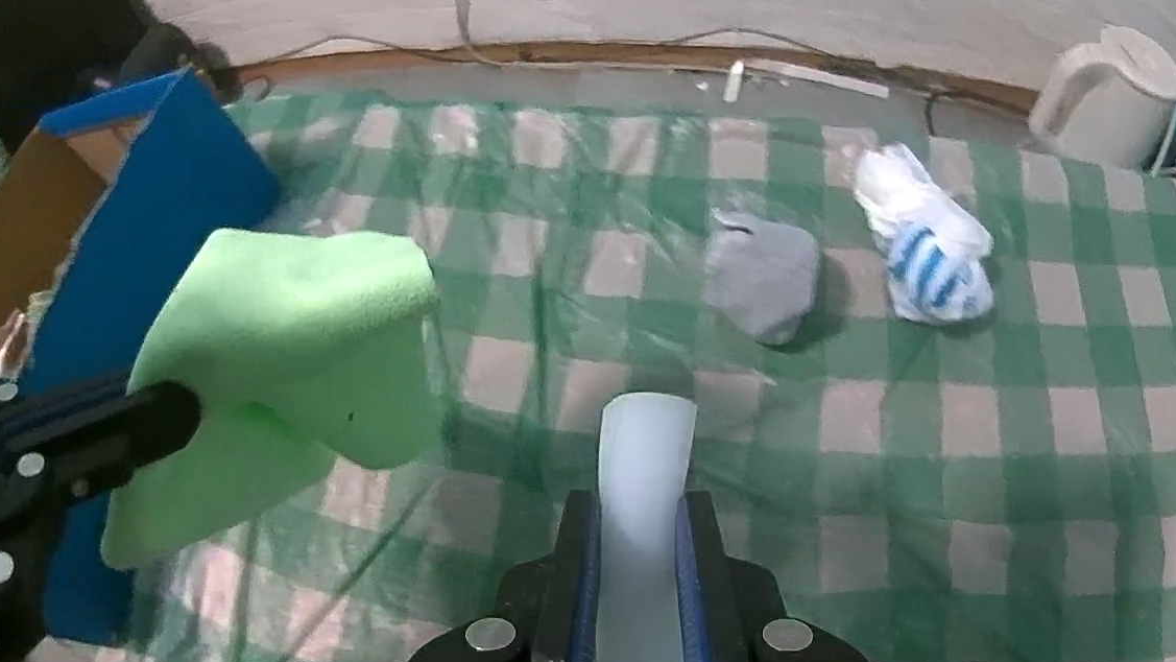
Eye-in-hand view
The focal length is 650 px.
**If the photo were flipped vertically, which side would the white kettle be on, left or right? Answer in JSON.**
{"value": "right"}

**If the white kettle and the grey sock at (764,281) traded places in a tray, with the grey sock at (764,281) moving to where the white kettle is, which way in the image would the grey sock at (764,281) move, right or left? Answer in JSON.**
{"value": "right"}

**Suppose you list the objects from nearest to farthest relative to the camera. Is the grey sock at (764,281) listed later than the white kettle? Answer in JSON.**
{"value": "no"}

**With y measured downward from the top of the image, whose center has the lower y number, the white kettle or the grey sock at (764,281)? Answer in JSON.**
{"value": "the white kettle"}

